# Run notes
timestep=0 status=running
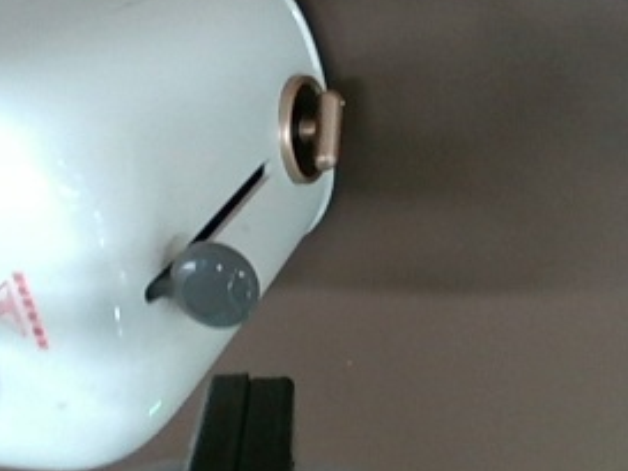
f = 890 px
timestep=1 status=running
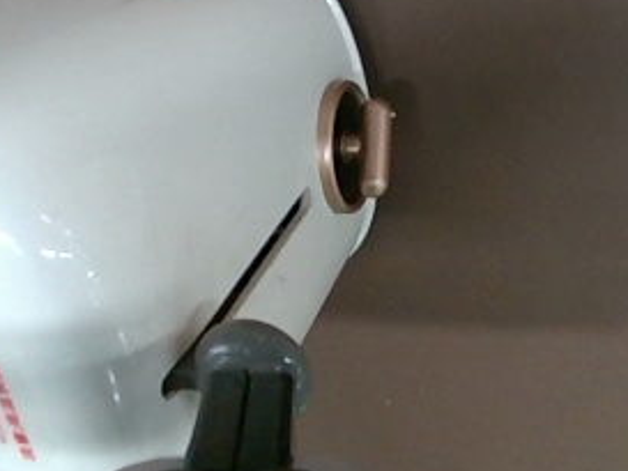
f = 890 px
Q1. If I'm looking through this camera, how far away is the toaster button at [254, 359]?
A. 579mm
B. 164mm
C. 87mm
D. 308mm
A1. B. 164mm

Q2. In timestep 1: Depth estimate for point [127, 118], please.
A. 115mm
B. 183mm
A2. B. 183mm

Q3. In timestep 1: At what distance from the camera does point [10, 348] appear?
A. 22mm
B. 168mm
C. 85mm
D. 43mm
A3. B. 168mm

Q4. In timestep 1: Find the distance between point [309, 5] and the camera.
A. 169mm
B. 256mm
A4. B. 256mm

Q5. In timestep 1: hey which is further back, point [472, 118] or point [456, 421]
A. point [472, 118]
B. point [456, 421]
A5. B. point [456, 421]

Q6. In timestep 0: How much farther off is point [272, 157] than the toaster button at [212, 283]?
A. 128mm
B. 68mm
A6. B. 68mm

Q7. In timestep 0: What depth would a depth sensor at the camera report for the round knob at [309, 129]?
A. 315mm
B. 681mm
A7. A. 315mm

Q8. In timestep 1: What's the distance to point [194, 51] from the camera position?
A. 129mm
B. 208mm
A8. B. 208mm

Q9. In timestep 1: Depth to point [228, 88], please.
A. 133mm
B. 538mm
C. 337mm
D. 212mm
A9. D. 212mm

